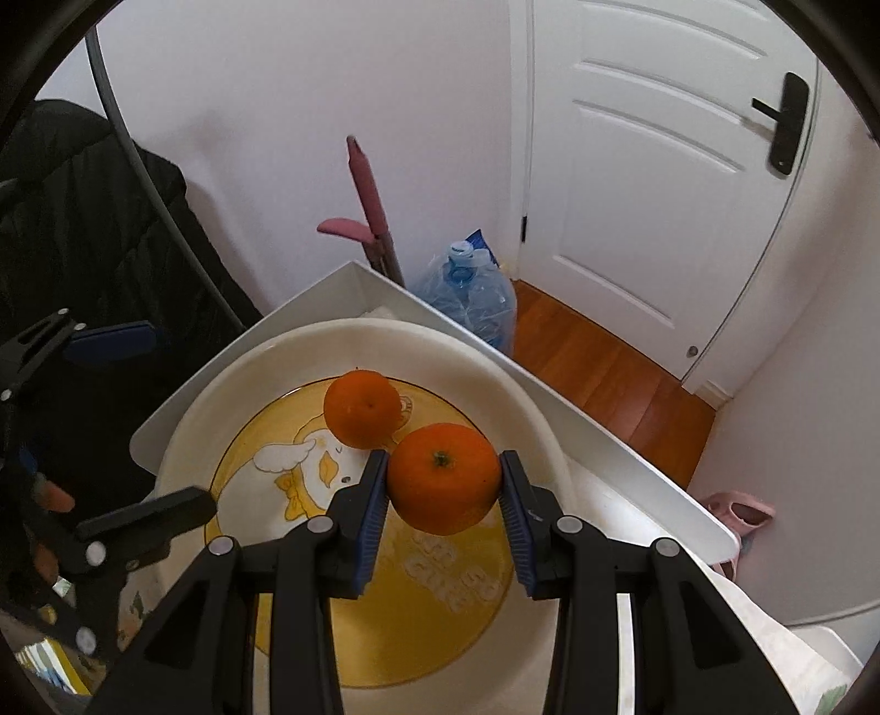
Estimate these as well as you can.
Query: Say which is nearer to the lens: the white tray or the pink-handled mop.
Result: The nearer one is the white tray.
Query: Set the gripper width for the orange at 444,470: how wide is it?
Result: Around 3.6 cm across.
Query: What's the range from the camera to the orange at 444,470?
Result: Approximately 9.5 cm.
